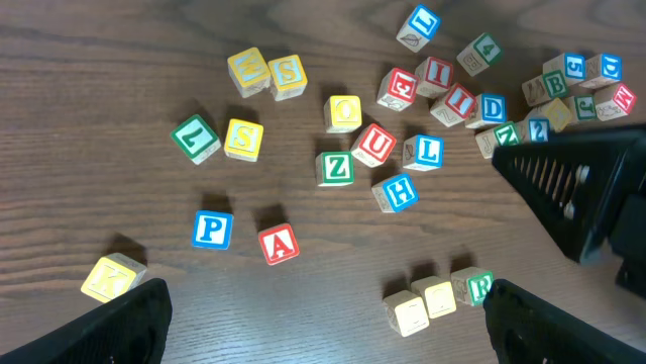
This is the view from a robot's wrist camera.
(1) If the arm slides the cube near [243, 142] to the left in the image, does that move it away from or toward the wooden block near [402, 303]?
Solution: away from
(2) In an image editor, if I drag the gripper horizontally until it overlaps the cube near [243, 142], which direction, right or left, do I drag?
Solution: left
